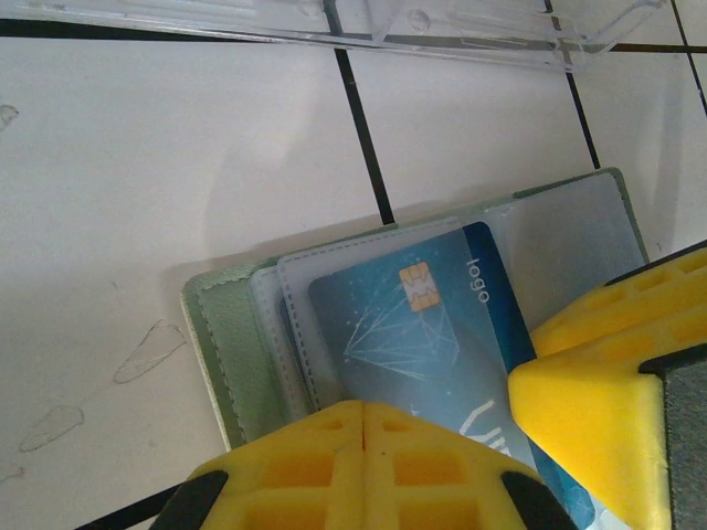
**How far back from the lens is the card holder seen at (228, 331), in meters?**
0.094 m

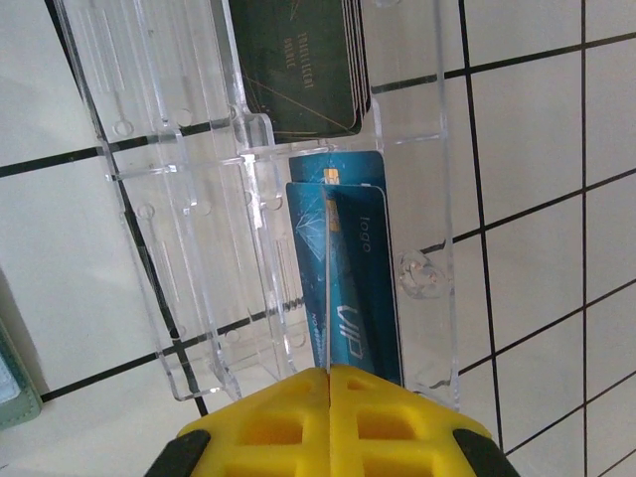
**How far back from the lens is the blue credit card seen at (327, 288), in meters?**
0.139 m

